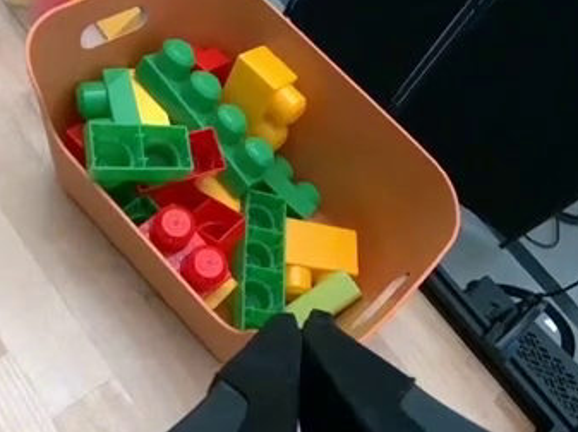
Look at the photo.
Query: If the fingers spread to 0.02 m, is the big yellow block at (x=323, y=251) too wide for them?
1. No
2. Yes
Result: 2
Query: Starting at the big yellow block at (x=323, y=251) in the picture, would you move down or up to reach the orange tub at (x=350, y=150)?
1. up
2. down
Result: 1
